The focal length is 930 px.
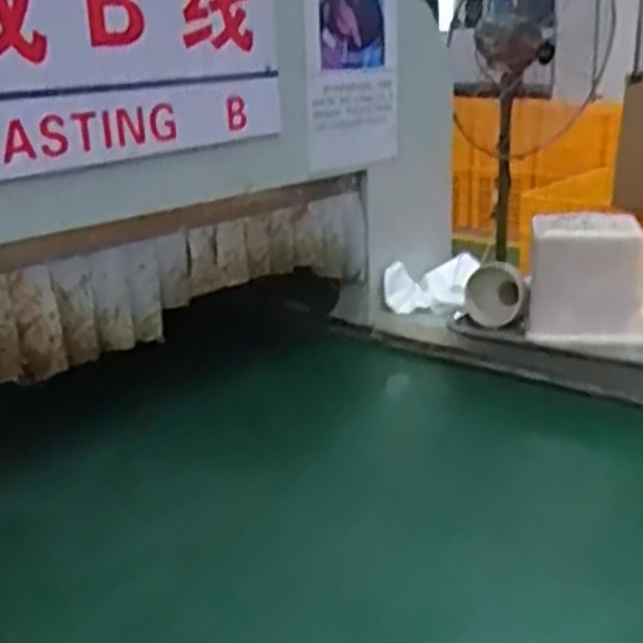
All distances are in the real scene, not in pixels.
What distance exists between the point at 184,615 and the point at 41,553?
161mm

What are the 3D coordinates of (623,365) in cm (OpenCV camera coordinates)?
(40.0, 5.7, 120.8)

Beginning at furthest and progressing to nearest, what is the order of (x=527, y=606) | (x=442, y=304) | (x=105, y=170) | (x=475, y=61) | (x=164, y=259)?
(x=475, y=61) → (x=442, y=304) → (x=164, y=259) → (x=105, y=170) → (x=527, y=606)

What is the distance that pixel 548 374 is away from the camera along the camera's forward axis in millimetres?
1258

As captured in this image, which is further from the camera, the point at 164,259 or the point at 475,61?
the point at 475,61

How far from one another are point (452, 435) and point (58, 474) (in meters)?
0.592

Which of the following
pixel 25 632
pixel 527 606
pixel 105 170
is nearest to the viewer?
pixel 527 606

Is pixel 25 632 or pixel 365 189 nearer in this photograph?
pixel 25 632

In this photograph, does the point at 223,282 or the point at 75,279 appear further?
the point at 223,282

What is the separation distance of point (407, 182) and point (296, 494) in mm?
538

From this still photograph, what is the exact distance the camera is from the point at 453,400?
136.2 centimetres

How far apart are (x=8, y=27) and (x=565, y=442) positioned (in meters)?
0.857

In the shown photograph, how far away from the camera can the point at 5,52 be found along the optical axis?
816mm

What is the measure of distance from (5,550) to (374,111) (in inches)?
28.39

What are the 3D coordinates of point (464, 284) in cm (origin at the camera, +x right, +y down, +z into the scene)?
(21.5, -5.6, 138.7)

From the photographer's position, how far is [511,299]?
130.7cm

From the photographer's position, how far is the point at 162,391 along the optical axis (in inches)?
44.43

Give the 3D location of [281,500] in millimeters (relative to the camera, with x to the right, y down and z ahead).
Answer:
(-45, 201, 1039)

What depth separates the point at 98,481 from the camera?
3.356 ft

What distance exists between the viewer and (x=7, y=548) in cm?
92.5

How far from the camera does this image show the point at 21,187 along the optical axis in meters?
0.929

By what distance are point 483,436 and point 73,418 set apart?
22.85 inches

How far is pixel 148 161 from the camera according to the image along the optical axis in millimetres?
1014
